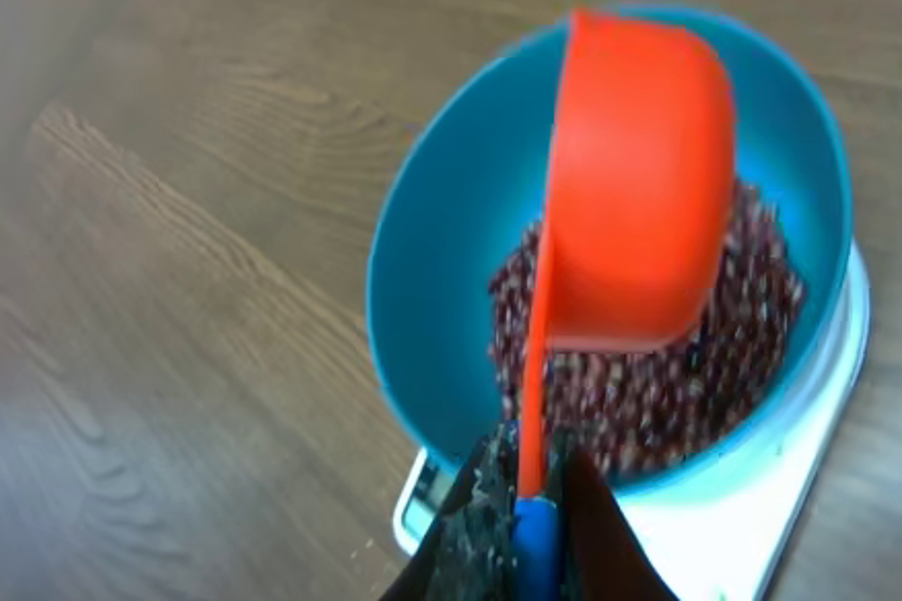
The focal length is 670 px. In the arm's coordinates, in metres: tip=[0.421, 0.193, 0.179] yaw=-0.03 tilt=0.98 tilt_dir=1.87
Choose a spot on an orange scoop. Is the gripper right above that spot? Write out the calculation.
Orange scoop: at (643, 149)
Spot straight below the gripper: (759, 527)
Gap right in the picture ~ 0.022 m, ignoring height (the point only appears left of the landing spot because of the viewpoint)
Gap up in the picture ~ 0.040 m
Picture right, in the arm's axes = (cos(yaw), sin(yaw)) = (cos(-0.03), sin(-0.03)) = (1.000, -0.030)
Picture up, in the arm's axes = (-sin(yaw), cos(yaw)) = (0.030, 1.000)
Move = gap right * picture right + gap up * picture up = 0.022 * (1.000, -0.030) + 0.040 * (0.030, 1.000) = (0.023, 0.039) m
Goal = tip + move = (0.421, 0.193) + (0.023, 0.039) = (0.444, 0.232) m
Distance to move = sqrt(0.023**2 + 0.039**2) = 0.045 m
Lined up (within 0.02 m)? 0.045 >= 0.02, so no
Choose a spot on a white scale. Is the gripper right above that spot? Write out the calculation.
White scale: at (711, 521)
Spot straight below the gripper: (759, 527)
Gap right in the picture ~ -0.017 m
Gap up in the picture ~ 0.002 m
Picture right, in the arm's axes = (cos(yaw), sin(yaw)) = (cos(-0.03), sin(-0.03)) = (1.000, -0.030)
Picture up, in the arm's axes = (-sin(yaw), cos(yaw)) = (0.030, 1.000)
Move = gap right * picture right + gap up * picture up = -0.017 * (1.000, -0.030) + 0.002 * (0.030, 1.000) = (-0.017, 0.003) m
Goal = tip + move = (0.421, 0.193) + (-0.017, 0.003) = (0.404, 0.196) m
Distance to move = sqrt((-0.017)**2 + 0.003**2) = 0.017 m
Lined up (within 0.02 m)? 0.017 < 0.02, so yes
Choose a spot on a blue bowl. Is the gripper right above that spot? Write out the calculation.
Blue bowl: at (468, 186)
Spot straight below the gripper: (759, 527)
Gap right in the picture ~ -0.093 m
Gap up in the picture ~ 0.129 m
Picture right, in the arm's axes = (cos(yaw), sin(yaw)) = (cos(-0.03), sin(-0.03)) = (1.000, -0.030)
Picture up, in the arm's axes = (-sin(yaw), cos(yaw)) = (0.030, 1.000)
Move = gap right * picture right + gap up * picture up = -0.093 * (1.000, -0.030) + 0.129 * (0.030, 1.000) = (-0.089, 0.132) m
Goal = tip + move = (0.421, 0.193) + (-0.089, 0.132) = (0.332, 0.325) m
Distance to move = sqrt((-0.089)**2 + 0.132**2) = 0.159 m
Lined up (within 0.02 m)? 0.159 >= 0.02, so no
